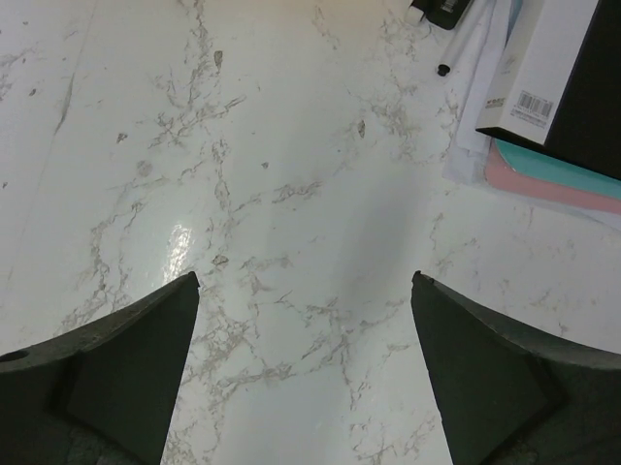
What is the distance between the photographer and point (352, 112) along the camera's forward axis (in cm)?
29.7

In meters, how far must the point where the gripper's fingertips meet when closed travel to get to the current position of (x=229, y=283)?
0.16

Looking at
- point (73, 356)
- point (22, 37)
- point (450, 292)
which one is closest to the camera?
point (73, 356)

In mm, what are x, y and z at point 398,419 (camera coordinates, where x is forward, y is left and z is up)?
(284, -68, -141)

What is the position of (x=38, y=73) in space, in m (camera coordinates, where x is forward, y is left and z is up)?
(0.308, 0.222, 0.132)

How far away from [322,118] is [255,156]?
0.06 metres

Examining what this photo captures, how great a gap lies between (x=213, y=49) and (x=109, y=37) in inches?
3.47

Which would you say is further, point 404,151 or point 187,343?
point 404,151

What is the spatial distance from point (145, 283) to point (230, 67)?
18.5 centimetres

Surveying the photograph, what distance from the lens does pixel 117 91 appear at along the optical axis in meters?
0.30

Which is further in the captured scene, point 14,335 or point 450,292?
point 14,335

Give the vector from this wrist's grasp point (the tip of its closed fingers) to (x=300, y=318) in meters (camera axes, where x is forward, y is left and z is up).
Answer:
(0.141, 0.005, -0.044)

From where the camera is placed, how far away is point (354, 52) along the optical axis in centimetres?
30.0

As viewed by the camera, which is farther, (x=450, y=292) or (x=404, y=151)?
(x=404, y=151)

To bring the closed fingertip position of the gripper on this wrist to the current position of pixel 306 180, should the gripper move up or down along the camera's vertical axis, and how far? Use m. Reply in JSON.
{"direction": "up", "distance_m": 0.062}

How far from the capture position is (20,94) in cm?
30.8

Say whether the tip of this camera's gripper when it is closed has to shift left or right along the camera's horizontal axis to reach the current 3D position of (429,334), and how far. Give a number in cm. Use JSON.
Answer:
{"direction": "right", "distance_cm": 4.3}

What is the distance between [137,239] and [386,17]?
266 mm

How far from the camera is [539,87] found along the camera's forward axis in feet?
0.88

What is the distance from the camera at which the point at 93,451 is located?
78mm

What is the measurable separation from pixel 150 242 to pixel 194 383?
0.375 ft

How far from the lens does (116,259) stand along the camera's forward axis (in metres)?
0.30

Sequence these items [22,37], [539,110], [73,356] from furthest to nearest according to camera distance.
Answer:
1. [22,37]
2. [539,110]
3. [73,356]

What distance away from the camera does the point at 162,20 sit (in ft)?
1.01

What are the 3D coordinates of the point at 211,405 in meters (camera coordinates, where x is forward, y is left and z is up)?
(0.290, 0.075, -0.132)

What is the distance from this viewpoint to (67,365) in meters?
0.07

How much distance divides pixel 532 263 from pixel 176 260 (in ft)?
0.90
